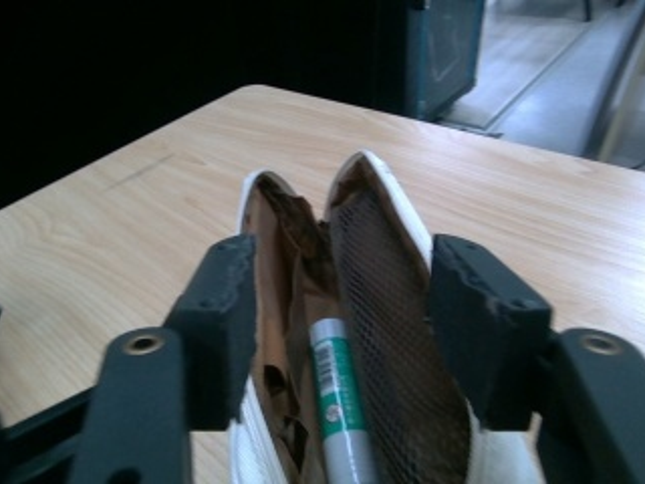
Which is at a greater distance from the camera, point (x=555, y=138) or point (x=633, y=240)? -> point (x=555, y=138)
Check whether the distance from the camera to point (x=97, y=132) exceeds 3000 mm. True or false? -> false
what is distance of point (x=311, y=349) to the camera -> 260 mm
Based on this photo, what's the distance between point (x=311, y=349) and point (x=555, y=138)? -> 1757 mm
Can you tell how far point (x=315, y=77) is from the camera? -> 1512 mm
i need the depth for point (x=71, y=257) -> 373 mm
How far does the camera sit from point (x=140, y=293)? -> 332 mm
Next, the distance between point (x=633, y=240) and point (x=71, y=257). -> 450 mm
